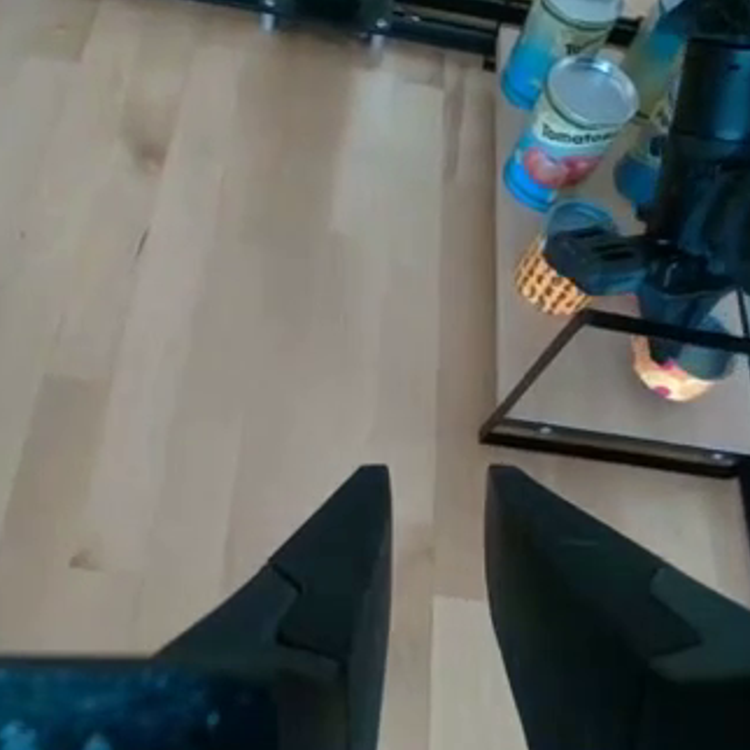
4 cm of clearance, enough for the can located at (588, 103)?
(a) Yes
(b) No
=> b
